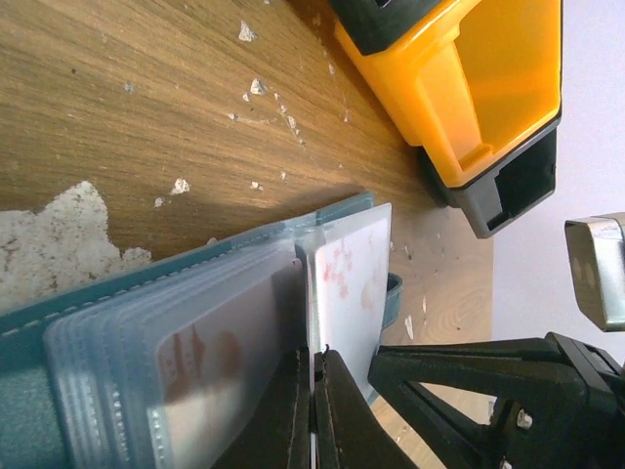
Q: Depth to pixel (x=265, y=341), please.
A: 99 mm.
Q: Need depth of pixel (x=220, y=363) from the camera.
A: 85 mm.
Q: In the actual world, pixel (x=265, y=341) is how far from pixel (x=479, y=306)?
A: 445 mm.
Q: Figure out whether pixel (x=343, y=54) or pixel (x=479, y=306) is nearer the camera.
A: Pixel (x=343, y=54).
Q: Calculate the distance from pixel (x=427, y=418) to pixel (x=69, y=96).
A: 167 mm.
Q: what is distance of pixel (x=69, y=96) to the camera
A: 71 mm.
Q: How far from the camera would you say pixel (x=333, y=54) is?
A: 156 mm.
